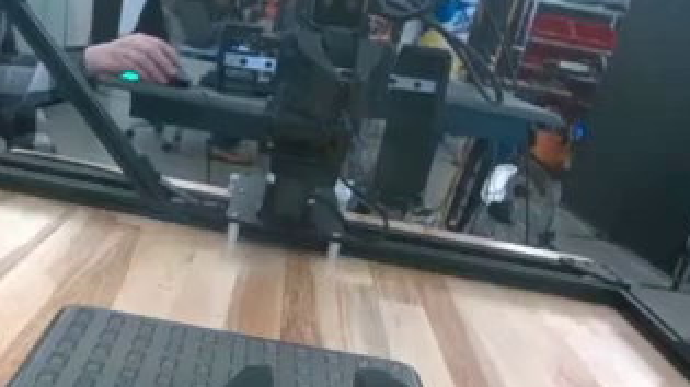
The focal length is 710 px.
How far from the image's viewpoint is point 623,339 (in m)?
0.707

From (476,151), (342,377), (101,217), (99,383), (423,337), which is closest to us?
(99,383)

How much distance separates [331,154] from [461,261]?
18.6cm

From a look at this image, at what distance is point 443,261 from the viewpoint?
2.578 feet

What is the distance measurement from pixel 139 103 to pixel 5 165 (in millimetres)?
486

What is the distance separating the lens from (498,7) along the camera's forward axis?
5.537 ft

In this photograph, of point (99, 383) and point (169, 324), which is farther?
point (169, 324)

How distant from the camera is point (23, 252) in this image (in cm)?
57.8

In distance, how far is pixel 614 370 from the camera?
0.630 meters

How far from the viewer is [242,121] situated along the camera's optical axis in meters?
1.216

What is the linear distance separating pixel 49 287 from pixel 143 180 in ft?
0.792

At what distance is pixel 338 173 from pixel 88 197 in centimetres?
26.8

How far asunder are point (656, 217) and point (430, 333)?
14.263 ft

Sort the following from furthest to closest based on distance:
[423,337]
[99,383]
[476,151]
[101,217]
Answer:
[476,151]
[101,217]
[423,337]
[99,383]

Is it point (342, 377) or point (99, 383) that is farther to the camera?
point (342, 377)

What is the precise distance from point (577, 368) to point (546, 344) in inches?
1.54

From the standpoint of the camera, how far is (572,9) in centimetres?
517.8

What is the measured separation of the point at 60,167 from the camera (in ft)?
2.569

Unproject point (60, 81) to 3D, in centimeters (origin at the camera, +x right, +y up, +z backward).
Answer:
(-29.2, 11.5, -71.0)

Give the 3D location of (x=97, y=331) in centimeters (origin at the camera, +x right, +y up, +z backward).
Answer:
(-12.8, -7.1, -34.8)

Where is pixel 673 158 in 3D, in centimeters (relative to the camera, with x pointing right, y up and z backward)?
(190.3, 18.6, -450.3)

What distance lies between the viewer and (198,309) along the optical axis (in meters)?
0.549
